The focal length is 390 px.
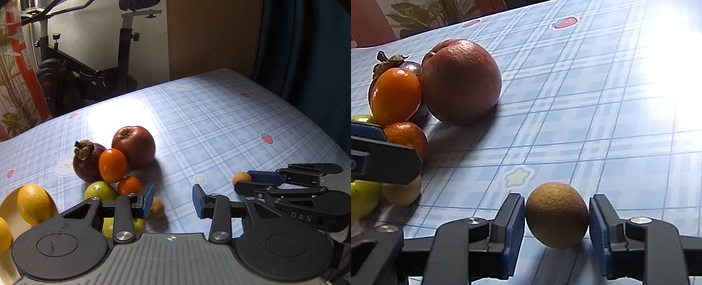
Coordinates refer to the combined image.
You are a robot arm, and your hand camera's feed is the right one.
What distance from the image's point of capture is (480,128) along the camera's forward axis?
0.287m

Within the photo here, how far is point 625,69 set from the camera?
0.876ft

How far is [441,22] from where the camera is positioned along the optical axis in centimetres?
115.1

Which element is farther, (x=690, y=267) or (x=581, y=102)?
(x=581, y=102)

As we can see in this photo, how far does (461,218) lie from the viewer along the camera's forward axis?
22.0 cm

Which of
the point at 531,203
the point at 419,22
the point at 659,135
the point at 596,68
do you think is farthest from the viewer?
the point at 419,22

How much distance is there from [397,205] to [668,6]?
0.275 metres

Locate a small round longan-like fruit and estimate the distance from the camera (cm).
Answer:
[557, 216], 14.3 cm

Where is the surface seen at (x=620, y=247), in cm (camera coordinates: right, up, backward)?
(2.4, -2.8, -10.0)

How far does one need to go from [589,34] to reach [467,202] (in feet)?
0.629

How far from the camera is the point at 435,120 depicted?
32.6 centimetres

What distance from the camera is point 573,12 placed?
39.6cm

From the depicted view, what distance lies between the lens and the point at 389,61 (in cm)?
30.9

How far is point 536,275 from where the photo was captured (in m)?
0.170

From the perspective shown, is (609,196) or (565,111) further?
(565,111)

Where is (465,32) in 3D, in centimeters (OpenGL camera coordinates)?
(-8.0, 14.0, -49.1)

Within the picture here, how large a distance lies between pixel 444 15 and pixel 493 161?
101.7cm

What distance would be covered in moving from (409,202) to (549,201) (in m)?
0.131
